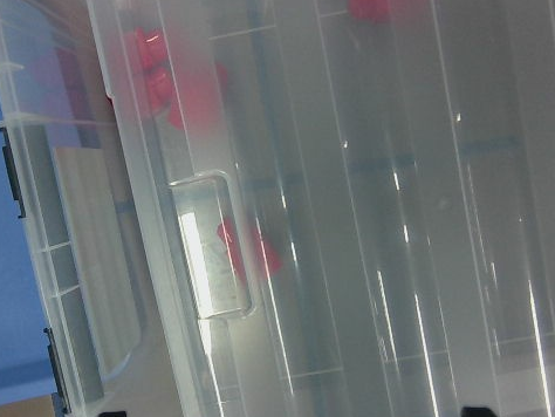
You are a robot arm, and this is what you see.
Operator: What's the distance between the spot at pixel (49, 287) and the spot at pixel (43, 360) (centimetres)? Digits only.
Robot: 21.9
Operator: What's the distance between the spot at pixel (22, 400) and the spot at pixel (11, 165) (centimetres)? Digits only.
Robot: 27.0
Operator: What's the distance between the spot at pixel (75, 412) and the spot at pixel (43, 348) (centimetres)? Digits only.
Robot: 19.4
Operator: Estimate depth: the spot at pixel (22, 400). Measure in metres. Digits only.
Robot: 0.469
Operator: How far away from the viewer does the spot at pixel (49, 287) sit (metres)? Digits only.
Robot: 0.303
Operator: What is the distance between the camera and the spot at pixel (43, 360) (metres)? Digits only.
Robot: 0.483
